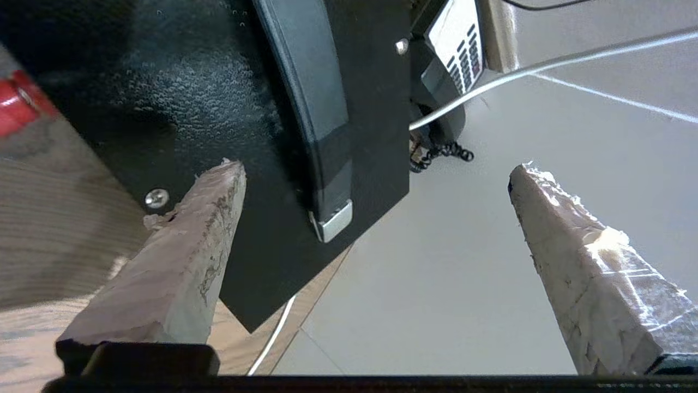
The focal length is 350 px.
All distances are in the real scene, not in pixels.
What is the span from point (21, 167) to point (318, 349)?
458 mm

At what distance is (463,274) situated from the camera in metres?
0.494

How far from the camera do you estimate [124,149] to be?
0.120m

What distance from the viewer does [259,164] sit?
0.165 metres

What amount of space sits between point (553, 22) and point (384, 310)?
0.428 meters

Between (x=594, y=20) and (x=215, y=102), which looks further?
(x=594, y=20)

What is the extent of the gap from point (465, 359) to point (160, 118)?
469 mm

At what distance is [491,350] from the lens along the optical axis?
45.1cm

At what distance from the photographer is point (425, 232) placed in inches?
21.13

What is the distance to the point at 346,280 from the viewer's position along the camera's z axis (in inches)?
22.63

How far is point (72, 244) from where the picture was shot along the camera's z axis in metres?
0.262

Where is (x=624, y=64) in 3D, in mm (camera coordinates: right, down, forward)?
(304, -149, 390)

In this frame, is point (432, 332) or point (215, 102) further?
point (432, 332)

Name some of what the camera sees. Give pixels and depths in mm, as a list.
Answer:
- case (192,99): 128 mm

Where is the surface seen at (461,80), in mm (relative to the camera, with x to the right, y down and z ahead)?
(153, -163, 490)

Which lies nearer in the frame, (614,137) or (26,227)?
(26,227)

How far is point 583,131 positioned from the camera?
1.541 feet

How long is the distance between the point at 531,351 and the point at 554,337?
31mm
